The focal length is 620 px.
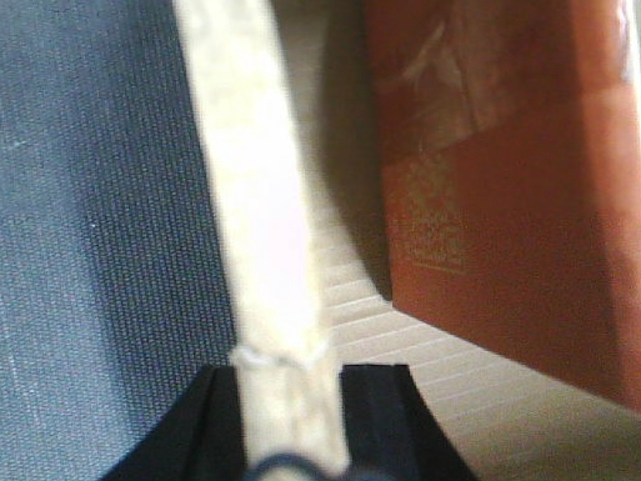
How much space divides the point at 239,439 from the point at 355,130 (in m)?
0.178

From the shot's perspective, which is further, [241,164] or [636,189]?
[636,189]

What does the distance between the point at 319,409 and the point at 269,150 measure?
0.032 m

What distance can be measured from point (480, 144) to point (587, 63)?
0.046m

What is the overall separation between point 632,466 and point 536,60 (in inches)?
9.07

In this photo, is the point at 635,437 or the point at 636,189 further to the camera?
the point at 635,437

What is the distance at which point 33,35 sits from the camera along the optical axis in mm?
236

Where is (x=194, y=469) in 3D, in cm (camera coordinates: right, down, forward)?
(-1.7, 3.1, 8.4)

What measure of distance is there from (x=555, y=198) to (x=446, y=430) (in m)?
0.167

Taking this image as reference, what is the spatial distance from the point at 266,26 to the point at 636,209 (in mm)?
66

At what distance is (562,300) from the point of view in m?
0.123

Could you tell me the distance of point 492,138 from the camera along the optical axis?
13.8 cm

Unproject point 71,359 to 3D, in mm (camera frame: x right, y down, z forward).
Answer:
(-99, 48, 245)

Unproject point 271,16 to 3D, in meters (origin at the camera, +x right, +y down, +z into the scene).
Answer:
(-0.019, -0.089, 0.245)

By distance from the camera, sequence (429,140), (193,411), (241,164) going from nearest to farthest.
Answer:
(241,164)
(193,411)
(429,140)

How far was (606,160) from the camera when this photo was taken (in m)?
0.102

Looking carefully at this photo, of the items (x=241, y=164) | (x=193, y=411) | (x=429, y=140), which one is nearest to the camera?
(x=241, y=164)

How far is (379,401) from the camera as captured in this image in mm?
94

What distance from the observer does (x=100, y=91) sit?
0.241 meters

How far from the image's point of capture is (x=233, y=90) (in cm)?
7.2

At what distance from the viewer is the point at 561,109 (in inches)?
4.30

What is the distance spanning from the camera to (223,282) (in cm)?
24.8

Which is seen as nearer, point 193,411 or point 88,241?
point 193,411
